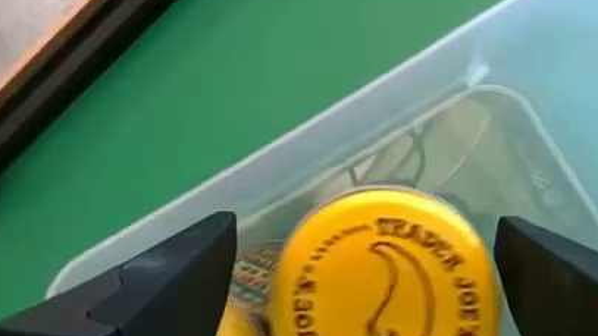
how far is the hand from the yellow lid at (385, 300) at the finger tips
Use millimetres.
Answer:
18
